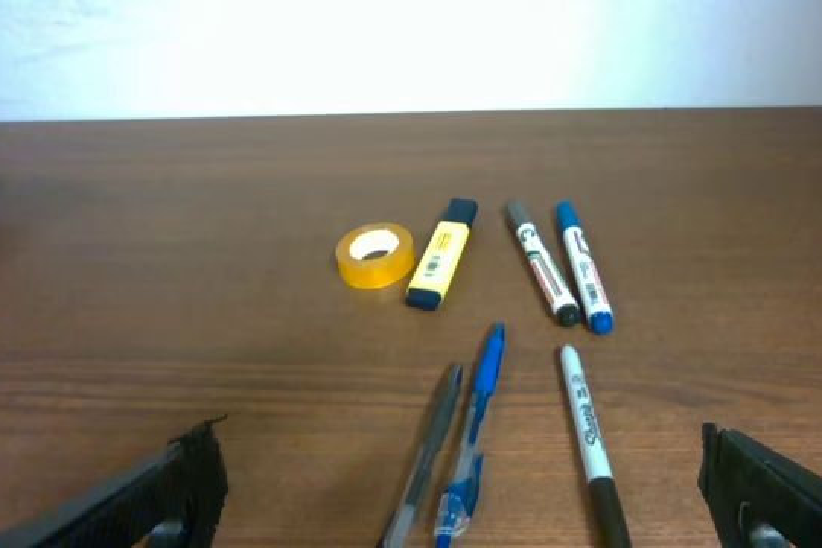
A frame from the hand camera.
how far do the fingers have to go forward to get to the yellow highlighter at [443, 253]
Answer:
The along-axis distance from the fingertips to the yellow highlighter at [443, 253] works out to 26.0 cm.
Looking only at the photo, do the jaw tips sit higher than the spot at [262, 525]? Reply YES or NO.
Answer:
YES.
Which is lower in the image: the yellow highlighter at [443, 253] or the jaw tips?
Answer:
In the image, the jaw tips appear lower than the yellow highlighter at [443, 253].
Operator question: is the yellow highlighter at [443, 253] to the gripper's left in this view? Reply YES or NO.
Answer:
YES
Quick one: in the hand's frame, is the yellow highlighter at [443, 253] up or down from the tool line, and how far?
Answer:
The gripper's vertical error to the yellow highlighter at [443, 253], expressed in its own frame, is 6.5 cm down.
